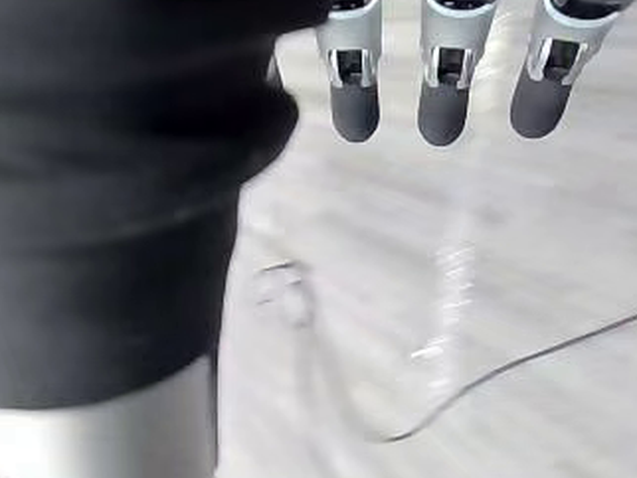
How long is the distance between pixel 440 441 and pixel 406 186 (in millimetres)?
415

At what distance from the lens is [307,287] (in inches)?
48.43

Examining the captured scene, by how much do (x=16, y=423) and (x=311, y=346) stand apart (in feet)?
3.82

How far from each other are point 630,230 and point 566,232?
0.08m

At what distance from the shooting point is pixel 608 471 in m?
0.71

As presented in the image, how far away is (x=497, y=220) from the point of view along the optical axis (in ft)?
2.75

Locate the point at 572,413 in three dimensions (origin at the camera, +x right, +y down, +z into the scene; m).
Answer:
(0.327, 0.226, 0.750)

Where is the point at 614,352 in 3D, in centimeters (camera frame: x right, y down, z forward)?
(35.8, 13.8, 70.3)

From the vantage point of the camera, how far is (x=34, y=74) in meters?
0.05

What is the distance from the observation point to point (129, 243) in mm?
63

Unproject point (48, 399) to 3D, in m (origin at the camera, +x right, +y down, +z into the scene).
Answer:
(-0.031, 0.019, 0.071)

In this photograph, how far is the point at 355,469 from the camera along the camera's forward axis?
3.699 ft

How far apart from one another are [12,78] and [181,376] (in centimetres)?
4.1

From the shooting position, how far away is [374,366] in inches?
41.72

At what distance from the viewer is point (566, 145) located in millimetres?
747

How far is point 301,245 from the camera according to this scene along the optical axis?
1.25 m

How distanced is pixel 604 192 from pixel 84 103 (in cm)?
74.9

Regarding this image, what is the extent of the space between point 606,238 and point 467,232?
0.22 metres
